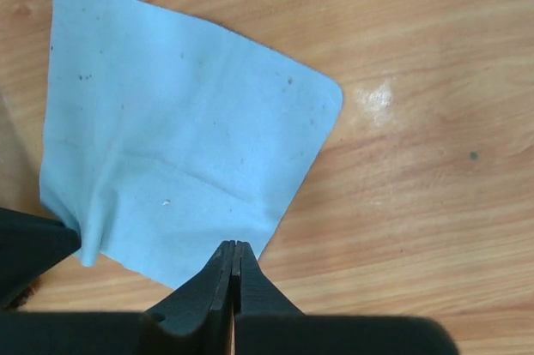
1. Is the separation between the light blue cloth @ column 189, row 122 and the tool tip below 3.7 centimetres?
No.
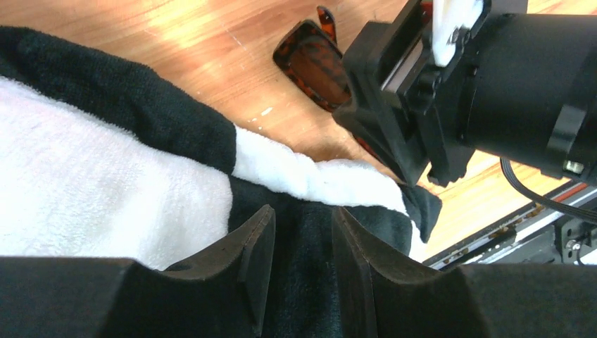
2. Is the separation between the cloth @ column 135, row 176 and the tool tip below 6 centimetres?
No.
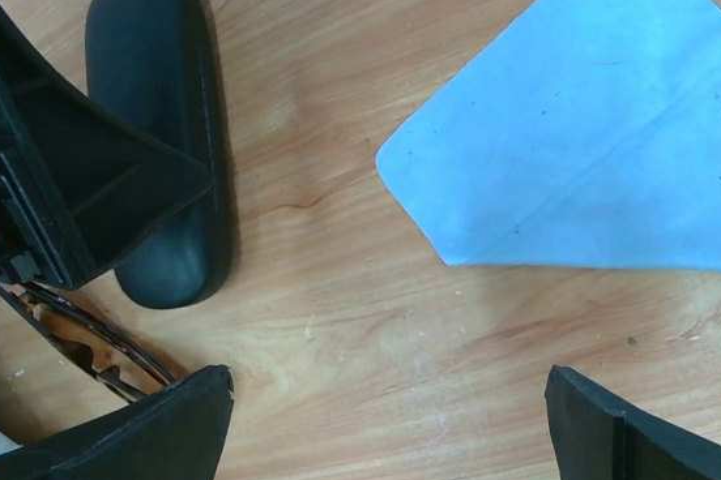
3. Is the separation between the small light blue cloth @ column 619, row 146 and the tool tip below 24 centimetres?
Yes.
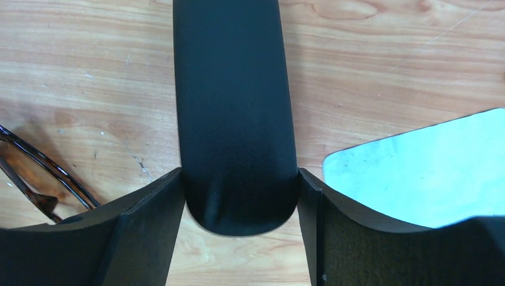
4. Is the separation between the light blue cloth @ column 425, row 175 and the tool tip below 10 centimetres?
No.
